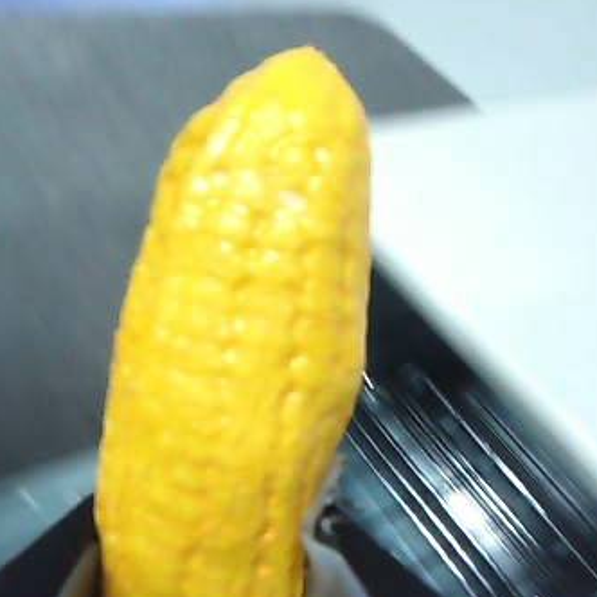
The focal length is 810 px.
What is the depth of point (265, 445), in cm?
10.3
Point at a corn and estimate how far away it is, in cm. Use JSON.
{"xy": [238, 419], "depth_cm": 10.2}
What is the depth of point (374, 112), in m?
0.715
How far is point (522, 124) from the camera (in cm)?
31.8
